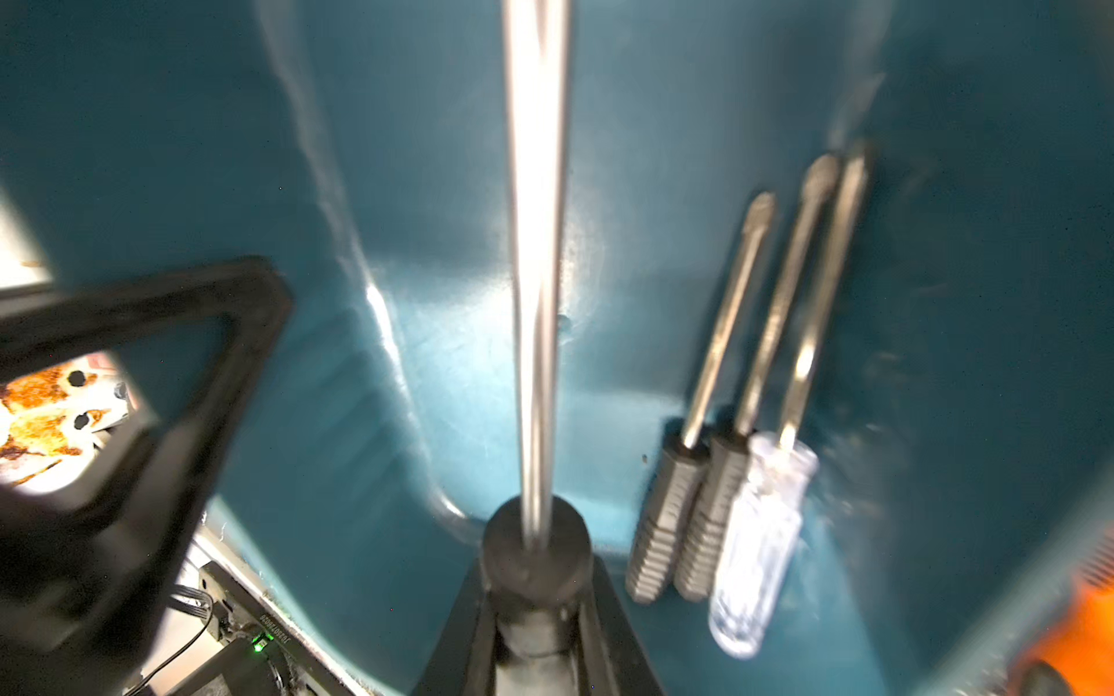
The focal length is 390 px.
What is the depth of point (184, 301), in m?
0.08
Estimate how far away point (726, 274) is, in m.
0.10
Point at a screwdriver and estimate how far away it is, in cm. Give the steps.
Pixel: (679, 477)
Edges: (636, 601), (772, 194)
Apparent size = √((772 − 636)² + (601 − 194)²) = 429 px
True size ≈ 14.0 cm
Distance from the camera = focal length × true size ÷ apparent size = 390 × 14.0 ÷ 429 = 12.7 cm
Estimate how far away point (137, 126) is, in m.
0.07
